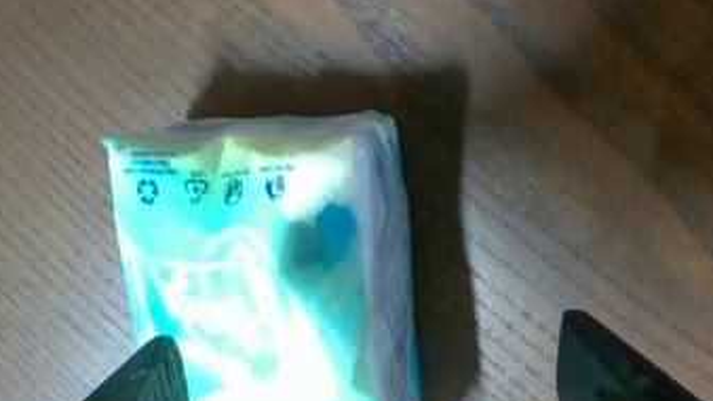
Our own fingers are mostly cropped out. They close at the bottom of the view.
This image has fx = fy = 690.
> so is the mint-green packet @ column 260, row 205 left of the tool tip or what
Yes
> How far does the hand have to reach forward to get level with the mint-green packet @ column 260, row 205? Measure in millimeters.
25 millimeters
